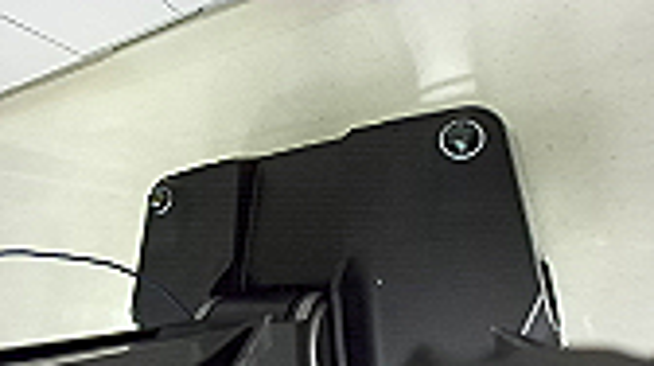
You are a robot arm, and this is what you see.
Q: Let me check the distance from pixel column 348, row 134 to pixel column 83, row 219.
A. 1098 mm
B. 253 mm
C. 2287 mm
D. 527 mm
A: A
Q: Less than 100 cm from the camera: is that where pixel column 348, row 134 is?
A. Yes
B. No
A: A
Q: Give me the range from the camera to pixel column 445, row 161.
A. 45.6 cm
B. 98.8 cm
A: A
